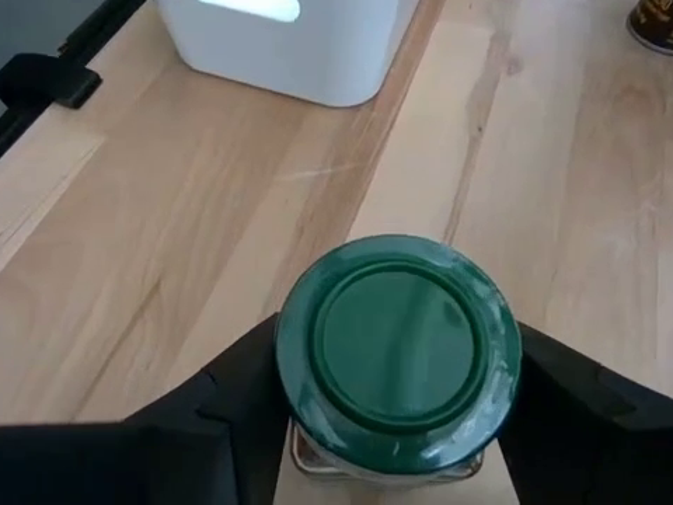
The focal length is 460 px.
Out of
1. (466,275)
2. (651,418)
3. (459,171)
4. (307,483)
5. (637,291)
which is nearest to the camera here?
(651,418)

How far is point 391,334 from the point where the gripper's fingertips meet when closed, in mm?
31

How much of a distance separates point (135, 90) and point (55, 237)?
98 millimetres

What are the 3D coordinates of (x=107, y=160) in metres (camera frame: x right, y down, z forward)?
(-0.117, -0.047, 0.233)

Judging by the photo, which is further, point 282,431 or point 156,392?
point 156,392

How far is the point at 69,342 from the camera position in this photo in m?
0.19

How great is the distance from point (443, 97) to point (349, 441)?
226 millimetres

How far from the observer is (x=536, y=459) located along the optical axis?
0.08 m

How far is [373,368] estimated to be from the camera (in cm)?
7.5

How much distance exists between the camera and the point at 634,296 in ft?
0.65

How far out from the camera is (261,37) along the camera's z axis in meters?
0.22

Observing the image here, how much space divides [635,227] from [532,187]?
0.170 feet

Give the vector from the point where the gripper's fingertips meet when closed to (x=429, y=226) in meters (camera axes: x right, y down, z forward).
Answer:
(0.033, -0.031, 0.107)

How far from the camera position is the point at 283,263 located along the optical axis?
206 mm

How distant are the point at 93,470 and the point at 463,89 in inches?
10.48

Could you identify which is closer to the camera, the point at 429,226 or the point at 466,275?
the point at 466,275

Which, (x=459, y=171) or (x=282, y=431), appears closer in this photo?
(x=282, y=431)

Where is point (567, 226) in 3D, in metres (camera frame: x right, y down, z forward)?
(0.111, -0.012, 0.216)

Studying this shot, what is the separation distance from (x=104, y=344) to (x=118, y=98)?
0.467ft

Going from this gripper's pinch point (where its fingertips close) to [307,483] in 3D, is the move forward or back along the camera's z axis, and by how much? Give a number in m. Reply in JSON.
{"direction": "forward", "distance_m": 0.055}

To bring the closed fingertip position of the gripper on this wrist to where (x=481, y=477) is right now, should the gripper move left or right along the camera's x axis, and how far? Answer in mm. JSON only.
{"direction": "right", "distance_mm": 42}

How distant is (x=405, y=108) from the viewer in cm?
25.1

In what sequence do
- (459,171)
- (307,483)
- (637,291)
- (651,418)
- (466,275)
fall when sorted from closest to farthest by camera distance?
(651,418) < (466,275) < (307,483) < (637,291) < (459,171)

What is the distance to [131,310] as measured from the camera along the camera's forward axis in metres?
0.20

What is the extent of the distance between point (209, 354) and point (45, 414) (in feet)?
0.21

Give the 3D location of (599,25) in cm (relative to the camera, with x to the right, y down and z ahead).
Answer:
(16.9, -14.5, 28.8)

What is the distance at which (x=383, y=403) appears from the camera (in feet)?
0.24
